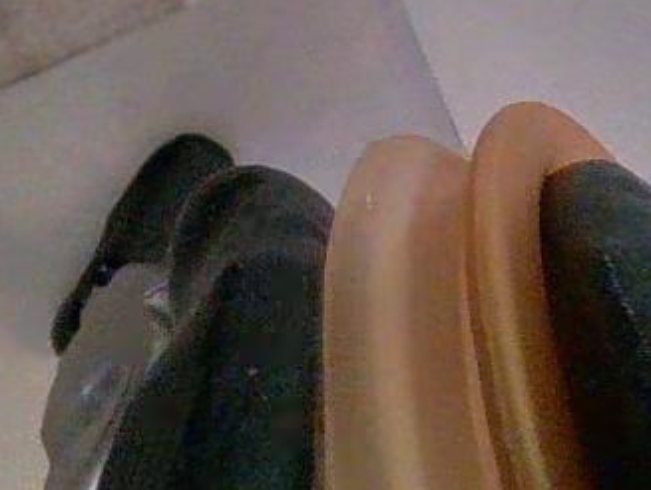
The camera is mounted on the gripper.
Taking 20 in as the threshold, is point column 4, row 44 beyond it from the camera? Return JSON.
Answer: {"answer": true}
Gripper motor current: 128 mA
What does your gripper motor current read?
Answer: 128 mA
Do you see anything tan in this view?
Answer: Yes, there are tan, round-ended objects in view.
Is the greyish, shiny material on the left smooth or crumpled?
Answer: It looks crumpled.
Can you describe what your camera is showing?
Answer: A blurry close-up shows a row of round-ended tan and dark objects side by side, with a crumpled, shiny greyish piece at the left and a pale surface behind.
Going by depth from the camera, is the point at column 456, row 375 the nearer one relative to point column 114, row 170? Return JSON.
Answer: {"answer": true}
